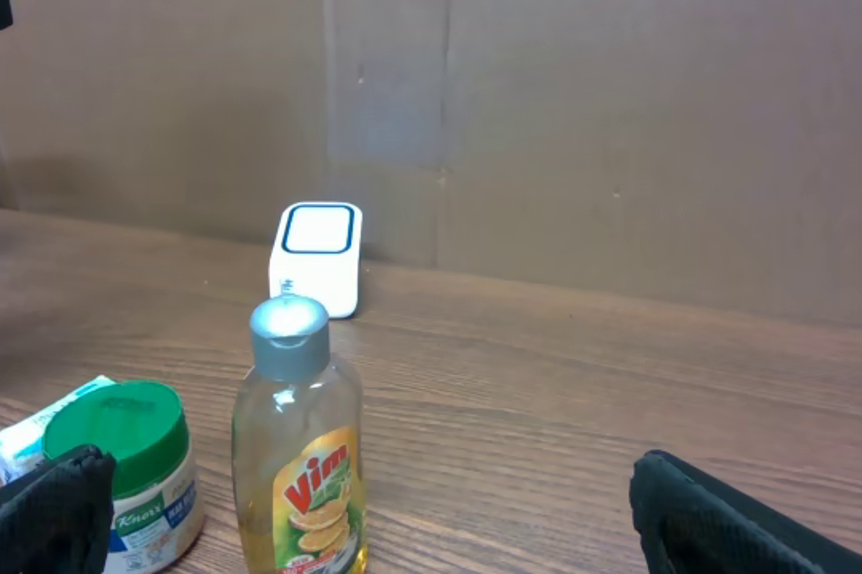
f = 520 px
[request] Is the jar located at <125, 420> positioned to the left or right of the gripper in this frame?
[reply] Left
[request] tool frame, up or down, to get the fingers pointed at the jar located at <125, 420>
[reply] Down
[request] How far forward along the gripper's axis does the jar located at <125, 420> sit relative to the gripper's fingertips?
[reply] 13.8 cm
